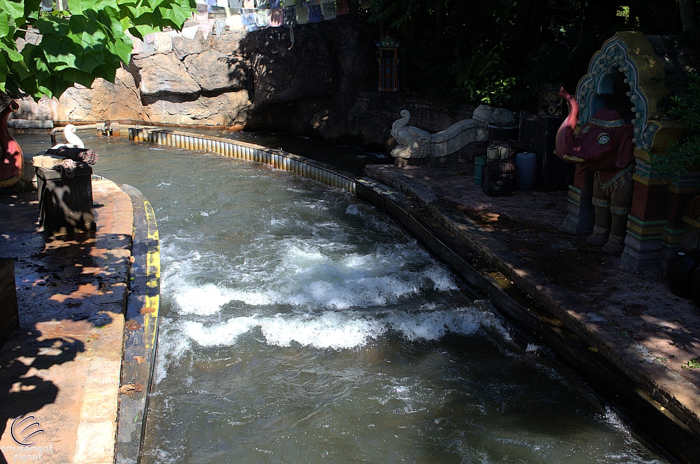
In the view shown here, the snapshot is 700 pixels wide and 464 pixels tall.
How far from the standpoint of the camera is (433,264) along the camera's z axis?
8.88 m

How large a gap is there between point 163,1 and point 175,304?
4.65 meters

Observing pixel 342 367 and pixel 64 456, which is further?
pixel 342 367

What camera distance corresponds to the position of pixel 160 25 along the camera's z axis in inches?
150

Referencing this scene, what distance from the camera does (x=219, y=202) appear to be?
1170 centimetres

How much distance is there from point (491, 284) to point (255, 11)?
1373cm

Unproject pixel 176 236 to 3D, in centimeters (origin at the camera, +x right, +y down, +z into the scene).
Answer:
(-292, 8, 991)

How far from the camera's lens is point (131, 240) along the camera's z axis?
8.42 metres

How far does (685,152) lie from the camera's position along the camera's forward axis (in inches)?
250

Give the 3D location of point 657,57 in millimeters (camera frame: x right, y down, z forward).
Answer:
(3663, -2073, 6992)

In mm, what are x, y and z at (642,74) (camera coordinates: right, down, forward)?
(3439, -1850, 6918)

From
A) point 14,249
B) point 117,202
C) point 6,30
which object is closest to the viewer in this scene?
point 6,30

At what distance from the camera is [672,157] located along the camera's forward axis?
6.47 meters

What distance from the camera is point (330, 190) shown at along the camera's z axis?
12.8 metres

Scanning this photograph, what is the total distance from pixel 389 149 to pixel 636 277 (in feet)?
25.5

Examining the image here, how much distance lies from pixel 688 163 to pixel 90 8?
6.04 m

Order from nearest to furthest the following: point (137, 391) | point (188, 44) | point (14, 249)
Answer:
point (137, 391)
point (14, 249)
point (188, 44)

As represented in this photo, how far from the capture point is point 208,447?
5125 mm

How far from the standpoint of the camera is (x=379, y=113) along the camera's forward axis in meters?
17.4

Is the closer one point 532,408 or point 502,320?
point 532,408

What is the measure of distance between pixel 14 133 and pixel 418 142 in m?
13.3

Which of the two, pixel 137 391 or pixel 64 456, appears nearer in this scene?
pixel 64 456

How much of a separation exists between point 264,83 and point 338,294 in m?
12.8
